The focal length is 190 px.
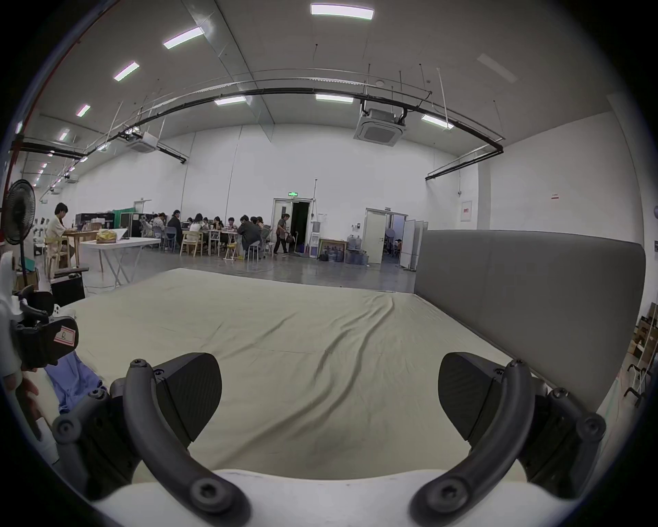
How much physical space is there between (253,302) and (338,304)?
45.0 centimetres

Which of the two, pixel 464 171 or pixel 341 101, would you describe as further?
pixel 464 171

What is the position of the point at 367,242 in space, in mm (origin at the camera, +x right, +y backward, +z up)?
(1507, -7470, 825)

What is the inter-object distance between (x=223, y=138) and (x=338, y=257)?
7156mm

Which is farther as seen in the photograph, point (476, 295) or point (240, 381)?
point (476, 295)

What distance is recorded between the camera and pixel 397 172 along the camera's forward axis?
7.08 metres

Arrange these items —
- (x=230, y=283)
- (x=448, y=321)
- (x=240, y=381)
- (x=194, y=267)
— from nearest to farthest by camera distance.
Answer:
(x=240, y=381), (x=448, y=321), (x=230, y=283), (x=194, y=267)

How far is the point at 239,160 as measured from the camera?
22.168 ft

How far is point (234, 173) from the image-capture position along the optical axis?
683.1cm

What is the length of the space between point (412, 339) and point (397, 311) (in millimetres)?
320

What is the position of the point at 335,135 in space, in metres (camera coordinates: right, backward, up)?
(0.275, -6.765, 5.169)

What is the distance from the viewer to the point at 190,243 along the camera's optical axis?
4539 mm

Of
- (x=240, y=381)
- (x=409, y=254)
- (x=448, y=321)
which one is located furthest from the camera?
(x=409, y=254)

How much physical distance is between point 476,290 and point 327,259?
6067 millimetres

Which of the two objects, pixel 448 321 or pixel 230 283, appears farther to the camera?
pixel 230 283

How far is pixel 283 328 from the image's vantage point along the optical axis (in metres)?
0.71

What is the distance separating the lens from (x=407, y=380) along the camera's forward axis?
464 mm

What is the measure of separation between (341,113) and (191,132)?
701.2 centimetres

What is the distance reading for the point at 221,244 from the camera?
17.446 feet

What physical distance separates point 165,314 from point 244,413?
1.973 feet

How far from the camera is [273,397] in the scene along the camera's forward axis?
0.37 meters

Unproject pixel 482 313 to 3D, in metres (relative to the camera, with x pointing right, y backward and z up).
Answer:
(0.725, -0.714, -0.233)

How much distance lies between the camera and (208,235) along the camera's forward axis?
203.57 inches
